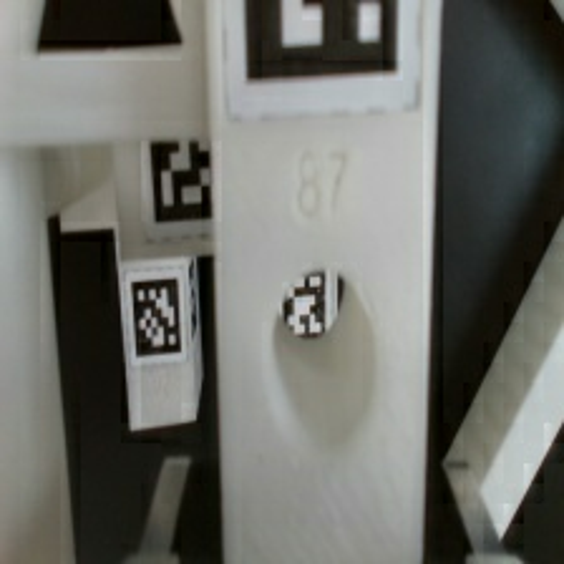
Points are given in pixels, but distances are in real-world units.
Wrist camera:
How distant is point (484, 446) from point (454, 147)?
roughly 3.4 inches
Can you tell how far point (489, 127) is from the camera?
It's about 8.0 inches away.
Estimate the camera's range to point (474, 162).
Close to 8.1 inches.
